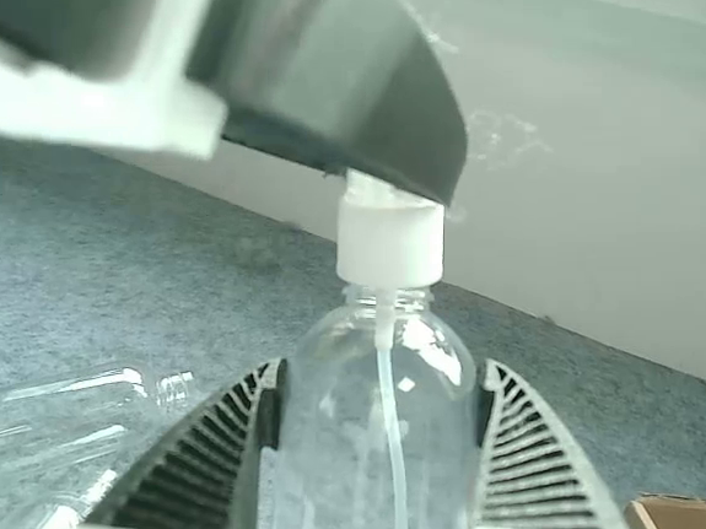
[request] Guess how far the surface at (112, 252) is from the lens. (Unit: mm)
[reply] 426 mm.
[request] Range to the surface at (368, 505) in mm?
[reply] 113 mm.
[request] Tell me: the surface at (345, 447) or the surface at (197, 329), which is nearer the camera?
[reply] The surface at (345, 447).
